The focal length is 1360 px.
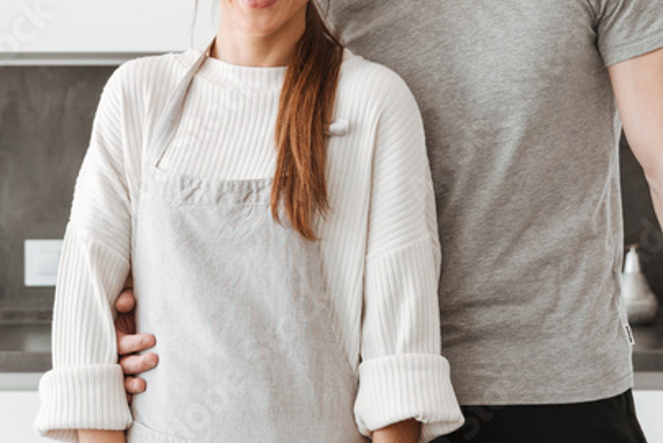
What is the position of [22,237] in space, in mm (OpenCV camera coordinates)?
(-680, 34, 2996)

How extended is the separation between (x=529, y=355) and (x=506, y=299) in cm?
7

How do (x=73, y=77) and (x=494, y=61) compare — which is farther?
(x=73, y=77)

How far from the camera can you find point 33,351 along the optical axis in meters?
2.45

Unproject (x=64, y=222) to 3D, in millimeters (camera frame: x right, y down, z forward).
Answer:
(-579, 1, 2959)

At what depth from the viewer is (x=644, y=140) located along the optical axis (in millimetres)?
1600

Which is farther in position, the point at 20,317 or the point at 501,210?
the point at 20,317

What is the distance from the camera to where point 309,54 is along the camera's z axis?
1.54 meters

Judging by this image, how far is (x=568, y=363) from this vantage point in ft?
5.19

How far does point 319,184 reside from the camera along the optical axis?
146cm

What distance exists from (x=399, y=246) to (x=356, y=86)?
0.63 feet

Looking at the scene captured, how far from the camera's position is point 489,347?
157 centimetres

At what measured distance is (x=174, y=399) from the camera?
147cm

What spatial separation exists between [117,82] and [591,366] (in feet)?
2.09

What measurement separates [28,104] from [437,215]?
1610 mm

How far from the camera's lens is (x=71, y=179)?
2.99 meters

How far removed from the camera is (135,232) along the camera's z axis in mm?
1519

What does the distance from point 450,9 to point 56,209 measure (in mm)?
1581

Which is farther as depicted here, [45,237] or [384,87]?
[45,237]

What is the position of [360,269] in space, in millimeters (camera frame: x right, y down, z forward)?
(31, 52, 1467)

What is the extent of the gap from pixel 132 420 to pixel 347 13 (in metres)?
0.56
